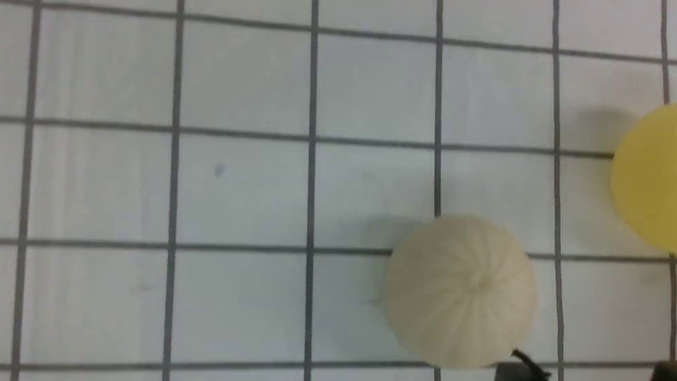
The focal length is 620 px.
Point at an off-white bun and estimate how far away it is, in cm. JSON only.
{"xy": [459, 292], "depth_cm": 20.3}
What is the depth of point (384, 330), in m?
0.228
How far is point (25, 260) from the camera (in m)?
0.210
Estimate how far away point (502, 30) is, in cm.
24.7
